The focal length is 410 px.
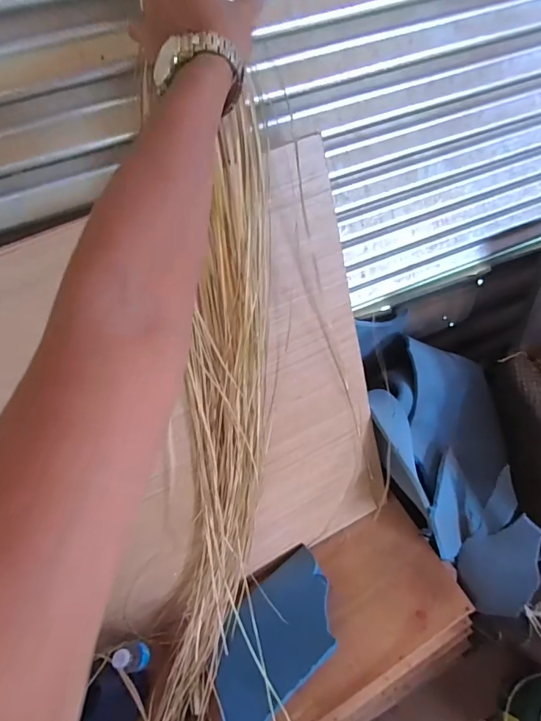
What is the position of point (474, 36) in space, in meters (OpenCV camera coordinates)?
(0.303, -0.480, 0.592)

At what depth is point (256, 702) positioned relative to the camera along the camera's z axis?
2.841 ft

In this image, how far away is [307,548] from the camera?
103.7 cm

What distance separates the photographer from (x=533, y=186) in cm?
89.7

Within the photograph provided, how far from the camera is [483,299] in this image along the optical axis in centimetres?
115.1

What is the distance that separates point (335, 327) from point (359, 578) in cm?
67.4

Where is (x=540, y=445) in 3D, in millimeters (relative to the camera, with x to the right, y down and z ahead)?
(673, 211, 984)

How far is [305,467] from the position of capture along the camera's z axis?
0.915 m

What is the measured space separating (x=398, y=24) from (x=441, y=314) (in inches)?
29.23

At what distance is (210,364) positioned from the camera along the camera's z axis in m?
0.661

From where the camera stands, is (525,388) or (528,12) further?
(525,388)

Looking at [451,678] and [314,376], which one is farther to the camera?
[451,678]

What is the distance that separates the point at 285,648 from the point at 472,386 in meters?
0.840

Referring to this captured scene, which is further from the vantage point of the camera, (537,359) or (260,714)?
(537,359)

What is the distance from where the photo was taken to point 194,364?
0.660 meters

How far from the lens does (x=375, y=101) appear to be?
61.7 centimetres

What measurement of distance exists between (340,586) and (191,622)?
0.363m

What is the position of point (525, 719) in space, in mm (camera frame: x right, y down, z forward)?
(562, 786, 869)

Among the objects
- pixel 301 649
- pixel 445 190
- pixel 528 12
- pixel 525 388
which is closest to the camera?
pixel 528 12

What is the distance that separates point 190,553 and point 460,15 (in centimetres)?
105.0

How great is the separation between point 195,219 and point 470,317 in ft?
3.651

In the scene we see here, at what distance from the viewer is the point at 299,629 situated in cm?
93.5

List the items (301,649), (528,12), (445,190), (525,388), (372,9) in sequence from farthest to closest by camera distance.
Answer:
(525,388), (301,649), (445,190), (528,12), (372,9)
